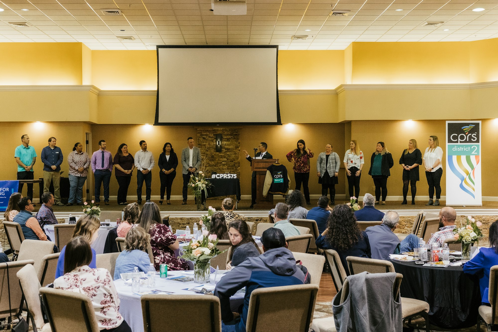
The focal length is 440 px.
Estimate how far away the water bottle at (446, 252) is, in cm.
448.0
